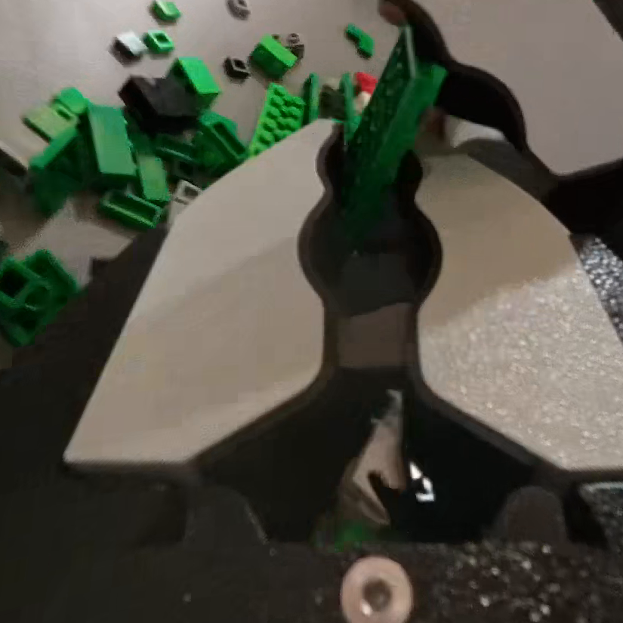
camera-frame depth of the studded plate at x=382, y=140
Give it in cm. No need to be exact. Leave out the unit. 10
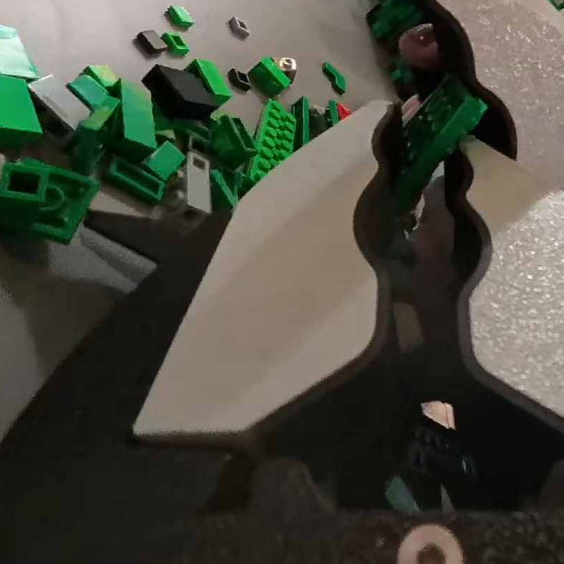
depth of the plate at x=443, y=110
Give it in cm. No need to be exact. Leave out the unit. 11
